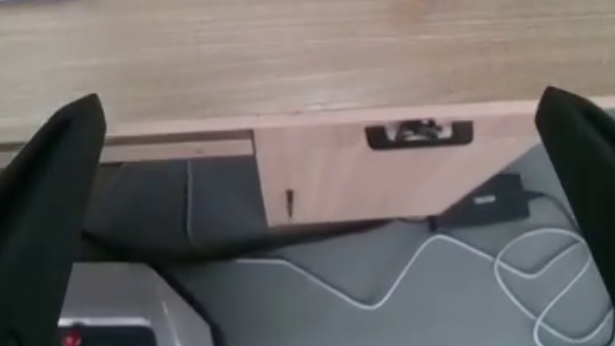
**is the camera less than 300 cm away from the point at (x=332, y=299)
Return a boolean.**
True

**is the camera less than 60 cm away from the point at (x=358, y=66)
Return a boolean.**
True

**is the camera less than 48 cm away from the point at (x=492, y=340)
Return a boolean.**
False

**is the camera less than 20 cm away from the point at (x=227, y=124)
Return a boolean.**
False

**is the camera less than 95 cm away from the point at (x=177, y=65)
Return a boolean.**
True

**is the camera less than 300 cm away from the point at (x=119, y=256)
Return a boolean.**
True

